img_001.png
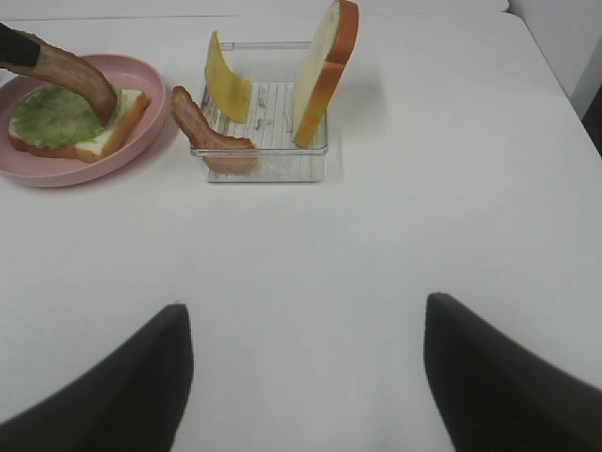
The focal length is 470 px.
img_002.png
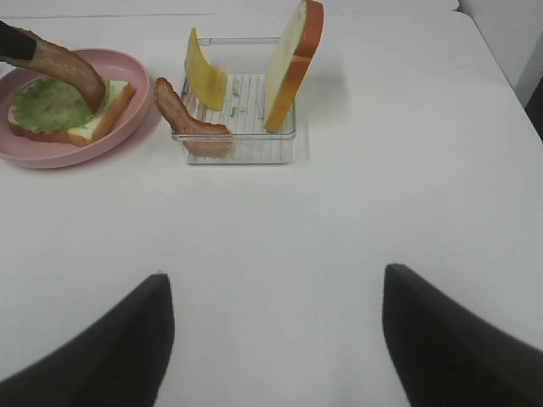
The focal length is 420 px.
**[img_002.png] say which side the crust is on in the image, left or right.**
left

